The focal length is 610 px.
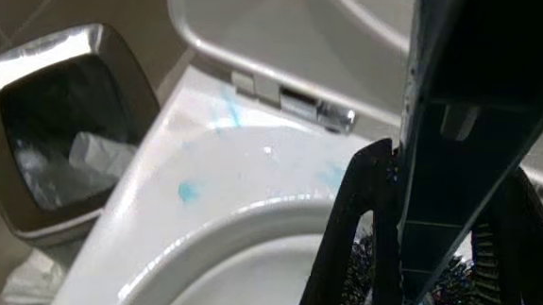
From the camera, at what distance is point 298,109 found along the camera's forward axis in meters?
0.461

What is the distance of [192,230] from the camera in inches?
17.33

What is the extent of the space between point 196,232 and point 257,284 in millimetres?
83

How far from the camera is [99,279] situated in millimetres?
431

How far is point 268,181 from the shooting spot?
0.449 meters

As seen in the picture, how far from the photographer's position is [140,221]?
17.64 inches

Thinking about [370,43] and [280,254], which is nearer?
[370,43]

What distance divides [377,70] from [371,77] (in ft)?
0.038

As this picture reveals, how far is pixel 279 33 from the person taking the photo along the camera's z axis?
0.402 metres

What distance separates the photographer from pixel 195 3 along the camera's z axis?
16.74 inches

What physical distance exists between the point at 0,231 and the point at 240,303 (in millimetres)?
461

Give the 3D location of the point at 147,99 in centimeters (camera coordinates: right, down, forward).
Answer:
(-12.4, -5.3, 66.0)

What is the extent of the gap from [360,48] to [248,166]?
13.5 centimetres

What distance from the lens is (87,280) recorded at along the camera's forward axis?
0.431 m

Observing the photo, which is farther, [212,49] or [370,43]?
[212,49]

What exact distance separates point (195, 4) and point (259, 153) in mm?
113

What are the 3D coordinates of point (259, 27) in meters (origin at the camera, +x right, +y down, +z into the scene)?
(-0.006, -0.081, 0.410)

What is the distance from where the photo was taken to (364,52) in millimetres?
368

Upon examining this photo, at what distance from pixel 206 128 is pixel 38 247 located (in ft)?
0.766

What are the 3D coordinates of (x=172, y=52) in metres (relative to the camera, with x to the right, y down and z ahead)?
(-0.151, -0.157, 1.010)

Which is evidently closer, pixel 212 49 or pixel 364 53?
pixel 364 53
